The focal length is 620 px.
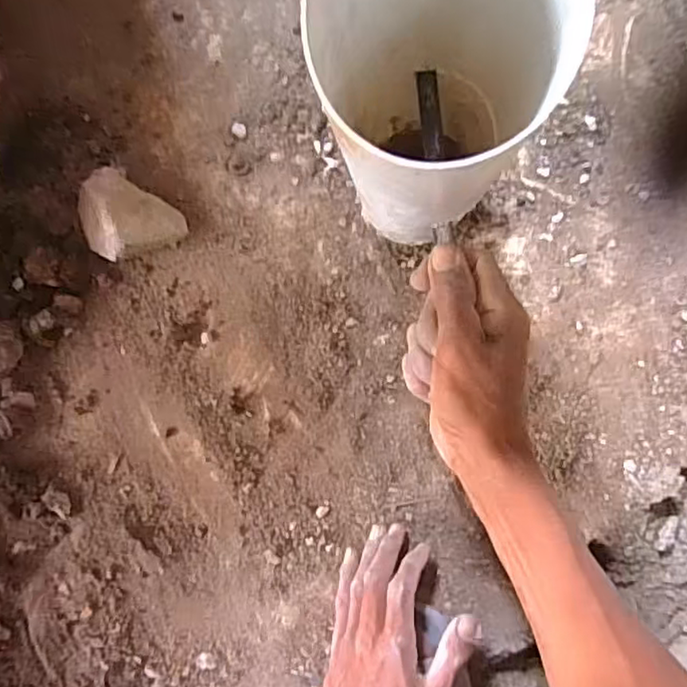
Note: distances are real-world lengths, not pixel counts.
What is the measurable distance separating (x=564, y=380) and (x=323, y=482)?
0.733 ft

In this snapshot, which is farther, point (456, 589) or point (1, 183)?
point (1, 183)

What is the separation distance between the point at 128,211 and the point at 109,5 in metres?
0.174

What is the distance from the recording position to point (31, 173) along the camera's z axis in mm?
577

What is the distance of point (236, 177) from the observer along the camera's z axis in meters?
0.545

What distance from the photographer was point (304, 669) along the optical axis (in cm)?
51.3

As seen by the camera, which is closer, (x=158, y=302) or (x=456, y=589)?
(x=456, y=589)

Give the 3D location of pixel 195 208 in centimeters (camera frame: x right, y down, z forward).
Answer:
(-12.5, -10.9, 55.2)

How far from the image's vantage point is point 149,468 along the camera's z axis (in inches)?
21.95

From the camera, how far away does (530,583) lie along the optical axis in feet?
1.107

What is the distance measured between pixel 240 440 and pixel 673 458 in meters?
0.364

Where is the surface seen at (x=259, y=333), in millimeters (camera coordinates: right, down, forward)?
(-72, -4, 544)

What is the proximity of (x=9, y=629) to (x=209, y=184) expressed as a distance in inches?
17.97

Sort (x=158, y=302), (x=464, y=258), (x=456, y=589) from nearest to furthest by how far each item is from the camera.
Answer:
(x=464, y=258) → (x=456, y=589) → (x=158, y=302)

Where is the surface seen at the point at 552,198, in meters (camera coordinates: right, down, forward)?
(0.169, -0.111, 0.521)

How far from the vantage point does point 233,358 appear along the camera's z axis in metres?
0.546

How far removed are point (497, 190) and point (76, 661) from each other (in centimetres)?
57.0

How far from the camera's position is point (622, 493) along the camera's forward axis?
1.623ft

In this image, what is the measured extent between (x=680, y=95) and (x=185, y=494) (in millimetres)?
523

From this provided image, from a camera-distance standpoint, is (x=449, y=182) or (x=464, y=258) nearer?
(x=464, y=258)

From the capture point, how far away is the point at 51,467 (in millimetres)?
564

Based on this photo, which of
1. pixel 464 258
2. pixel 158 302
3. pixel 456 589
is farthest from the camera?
pixel 158 302

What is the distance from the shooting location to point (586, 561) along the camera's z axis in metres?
0.334
